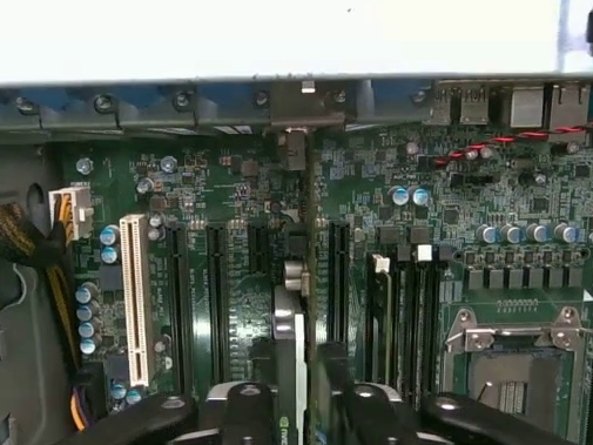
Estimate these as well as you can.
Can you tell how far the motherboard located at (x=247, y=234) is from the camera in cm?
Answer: about 23.3 centimeters
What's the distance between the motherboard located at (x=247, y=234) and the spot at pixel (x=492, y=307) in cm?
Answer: about 13.5 centimeters
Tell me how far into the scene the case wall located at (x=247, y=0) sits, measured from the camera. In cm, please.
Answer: about 7.6 centimeters
